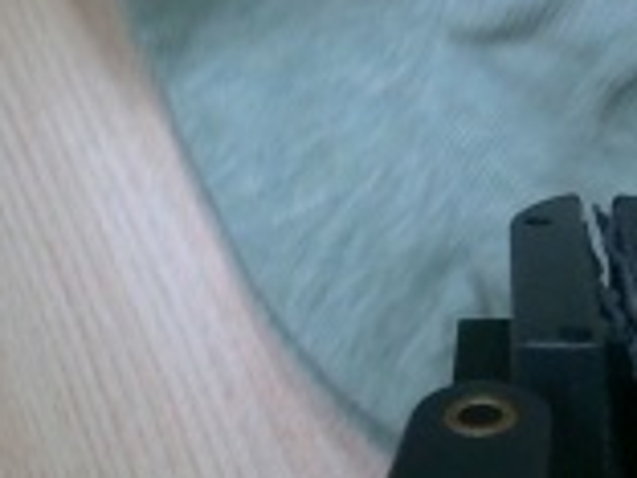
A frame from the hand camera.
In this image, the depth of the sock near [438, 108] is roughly 4.9in.
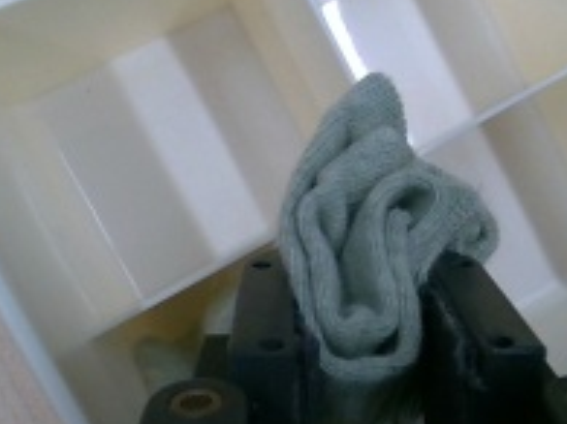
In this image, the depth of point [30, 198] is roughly 6.2in.
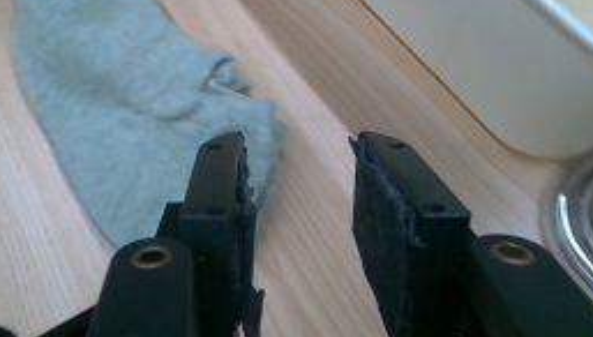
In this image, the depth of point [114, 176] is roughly 7.6in.
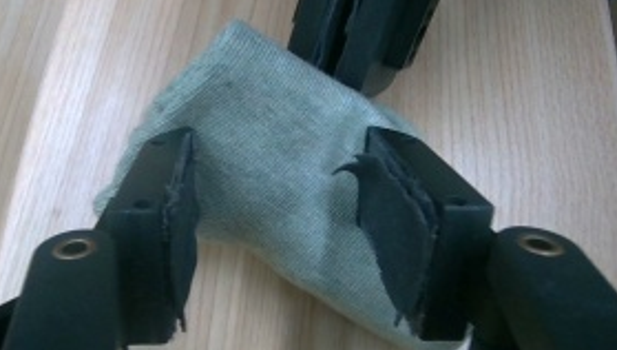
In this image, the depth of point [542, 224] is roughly 5.3in.
